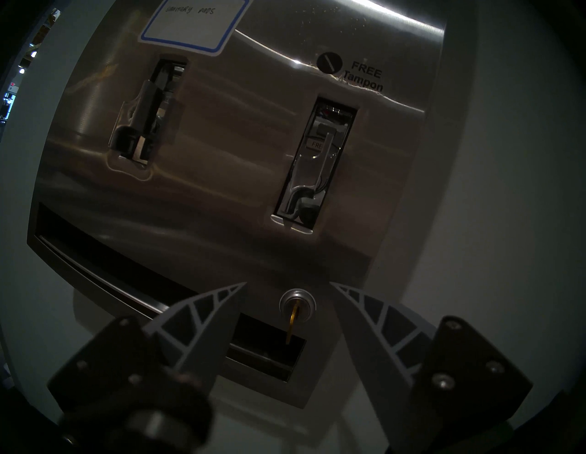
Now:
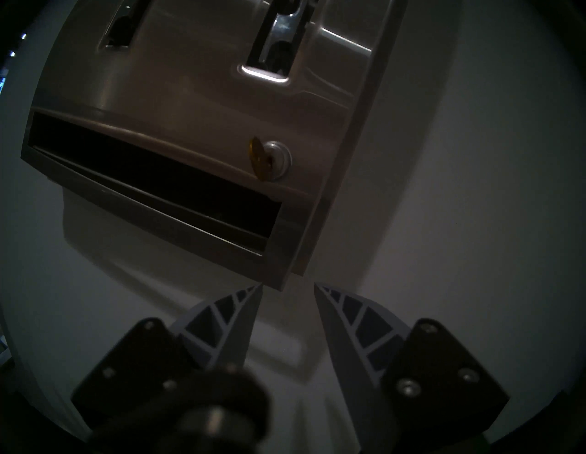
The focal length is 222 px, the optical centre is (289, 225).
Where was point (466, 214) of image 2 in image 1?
[480, 312]
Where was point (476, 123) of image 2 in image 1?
[493, 219]
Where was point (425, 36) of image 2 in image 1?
[445, 127]
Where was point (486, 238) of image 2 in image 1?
[497, 331]
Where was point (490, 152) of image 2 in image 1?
[505, 247]
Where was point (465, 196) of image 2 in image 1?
[480, 294]
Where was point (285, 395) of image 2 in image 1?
out of view
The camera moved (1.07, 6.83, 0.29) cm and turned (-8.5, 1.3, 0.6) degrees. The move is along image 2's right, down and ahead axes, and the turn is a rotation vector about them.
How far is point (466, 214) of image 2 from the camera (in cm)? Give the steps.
Same point in image 1: (480, 312)
Lens distortion: too large to triangulate
Estimated depth ~ 20.8 cm
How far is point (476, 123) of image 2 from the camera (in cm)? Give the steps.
Same point in image 1: (493, 219)
Lens distortion: too large to triangulate
Estimated depth ~ 19.6 cm
